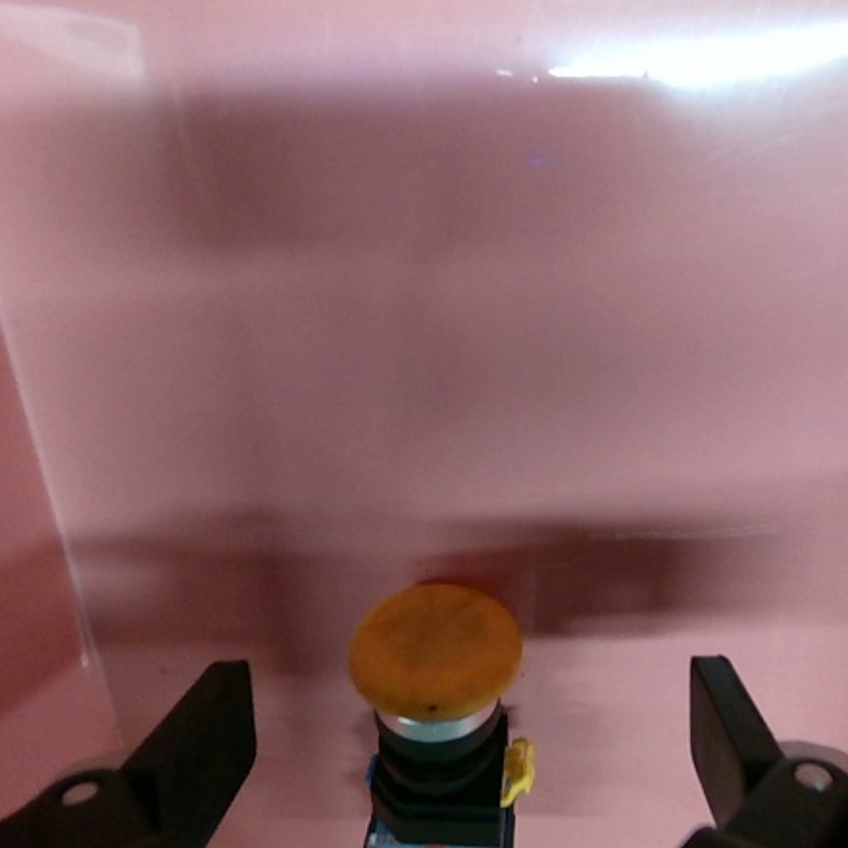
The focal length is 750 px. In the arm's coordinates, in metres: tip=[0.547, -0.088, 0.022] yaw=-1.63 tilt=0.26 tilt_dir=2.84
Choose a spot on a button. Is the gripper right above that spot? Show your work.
Button: at (439, 677)
Spot straight below the gripper: (473, 673)
Error right in the picture ≈ -0.007 m
Error up in the picture ≈ 0.001 m
Picture right, in the arm's axes = (cos(yaw), sin(yaw)) = (cos(-1.63), sin(-1.63)) = (-0.059, -0.998)
Picture up, in the arm's axes = (-sin(yaw), cos(yaw)) = (0.998, -0.059)
Move = error right · picture right + error up · picture up = -0.007 · (-0.059, -0.998) + 0.001 · (0.998, -0.059) = (0.001, 0.007) m
New position = tip + move = (0.547, -0.088) + (0.001, 0.007) = (0.548, -0.081) m
Distance to move = √(0.001² + 0.007²) = 0.007 m
Lined up (within 0.02 m)? 0.007 < 0.02, so yes
